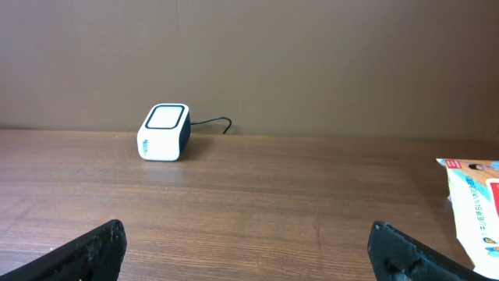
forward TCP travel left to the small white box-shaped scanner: 38.8 cm
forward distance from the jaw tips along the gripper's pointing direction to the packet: 23.9 cm
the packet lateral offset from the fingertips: right: 32.5 cm
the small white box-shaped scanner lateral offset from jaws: left: 16.8 cm
